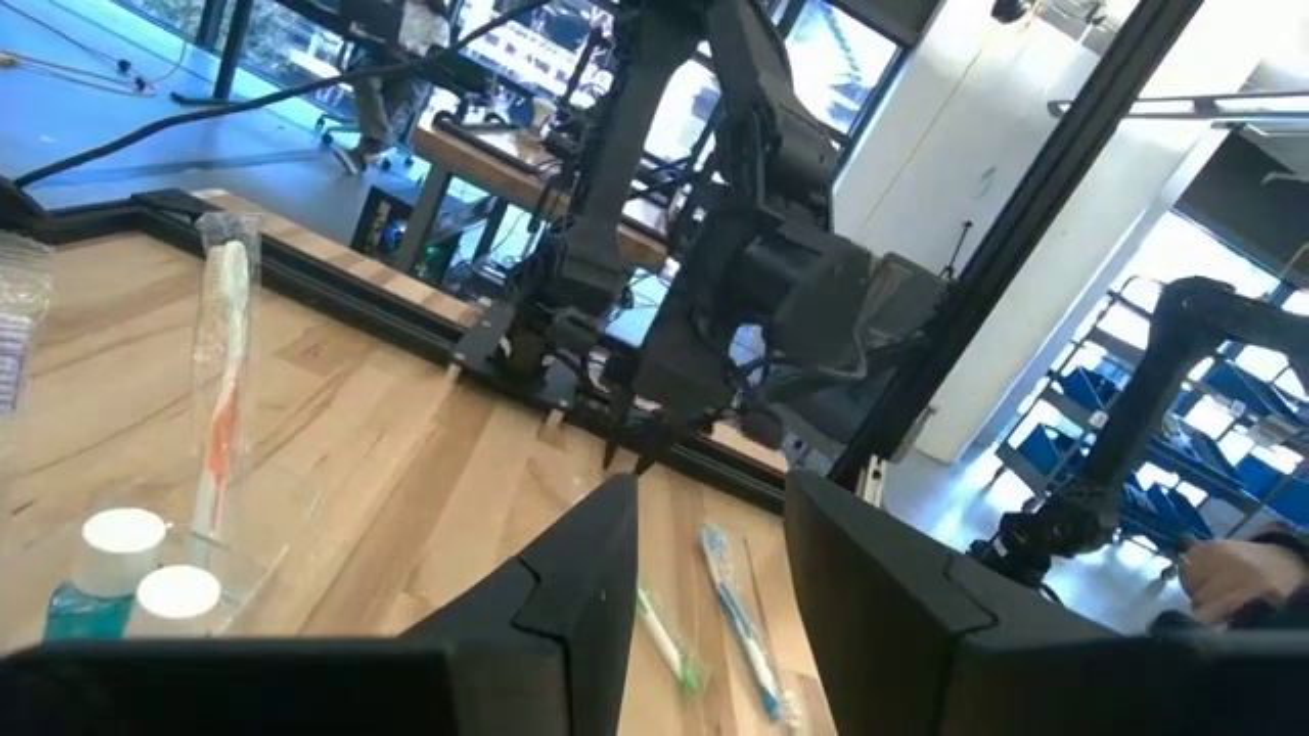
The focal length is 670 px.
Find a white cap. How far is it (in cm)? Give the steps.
Location: (115, 559)
Edges: (107, 596), (129, 507)
Size in pixels = √((129 - 107)² + (596 - 507)²) = 92 px
Real size ≈ 2.9 cm
Distance from the camera = focal length · real size / size in pixels = 670 · 2.9 / 92 = 21.1 cm
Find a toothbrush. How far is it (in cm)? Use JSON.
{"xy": [234, 262], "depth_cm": 29.5}
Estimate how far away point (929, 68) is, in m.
3.995
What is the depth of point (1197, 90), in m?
3.289
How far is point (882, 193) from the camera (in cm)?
422.7
